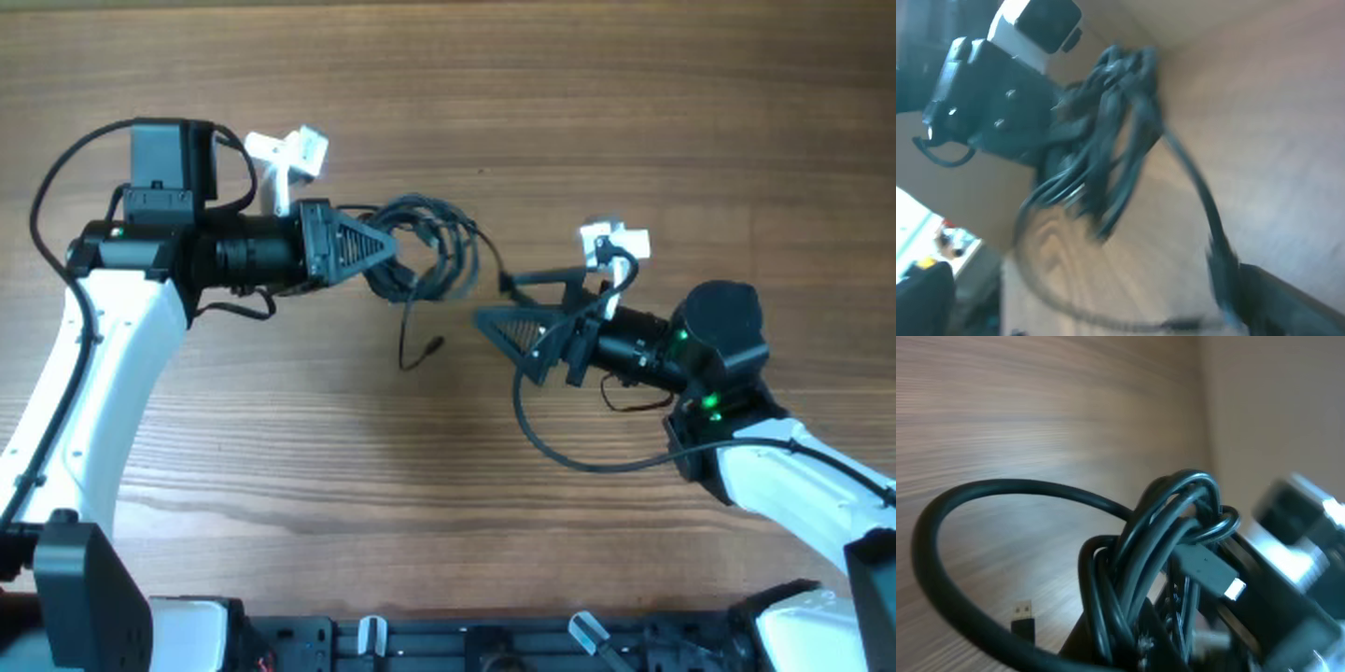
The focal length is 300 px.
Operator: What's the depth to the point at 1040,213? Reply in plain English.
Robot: 34.0 in, roughly.
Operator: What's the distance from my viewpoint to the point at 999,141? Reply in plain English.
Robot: About 7.4 in from the camera.
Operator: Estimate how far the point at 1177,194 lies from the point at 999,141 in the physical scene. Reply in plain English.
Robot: 11.7 in or so.
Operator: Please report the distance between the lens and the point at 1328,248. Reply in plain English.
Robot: Looks like 9.7 in.
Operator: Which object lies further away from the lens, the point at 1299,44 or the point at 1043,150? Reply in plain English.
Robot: The point at 1299,44 is deeper.
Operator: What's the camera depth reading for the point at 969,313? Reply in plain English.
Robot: It's roughly 81.1 in from the lens.
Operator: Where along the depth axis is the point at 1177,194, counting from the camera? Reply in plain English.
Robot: It's 17.1 in away.
